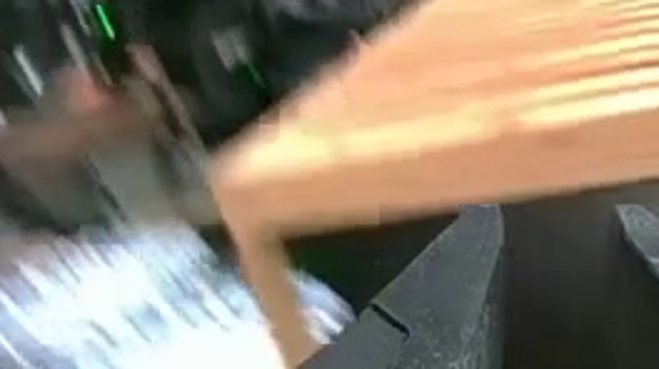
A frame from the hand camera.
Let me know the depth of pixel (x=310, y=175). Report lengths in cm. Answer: Approx. 33.3 cm.
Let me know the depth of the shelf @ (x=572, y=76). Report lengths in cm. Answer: Approx. 32.8 cm.
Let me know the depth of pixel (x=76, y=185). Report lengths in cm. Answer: Approx. 215.4 cm.
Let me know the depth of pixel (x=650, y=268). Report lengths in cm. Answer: Approx. 8.1 cm.
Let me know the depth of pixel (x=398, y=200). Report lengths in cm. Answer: Approx. 32.4 cm.
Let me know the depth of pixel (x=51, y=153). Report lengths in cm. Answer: Approx. 211.4 cm.
